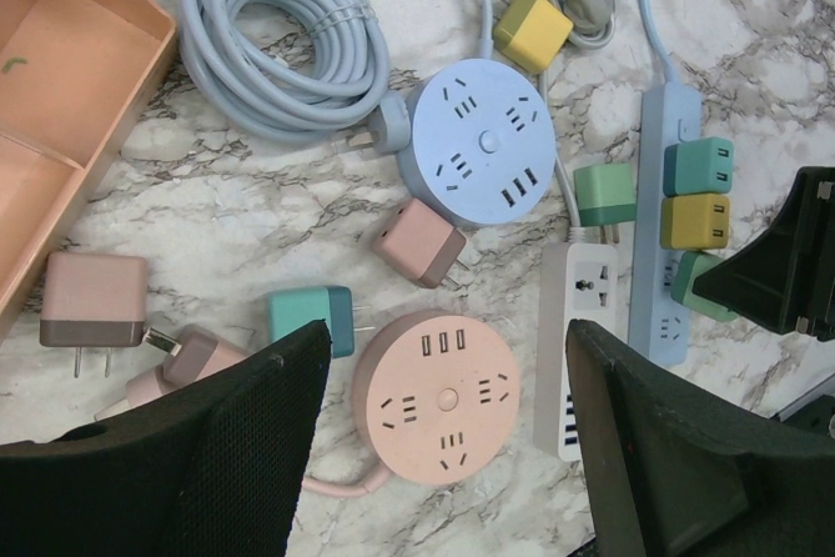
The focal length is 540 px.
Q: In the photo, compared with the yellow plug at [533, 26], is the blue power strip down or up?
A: Down.
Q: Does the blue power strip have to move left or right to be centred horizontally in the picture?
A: Left.
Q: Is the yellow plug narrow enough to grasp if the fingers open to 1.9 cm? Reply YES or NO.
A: NO.
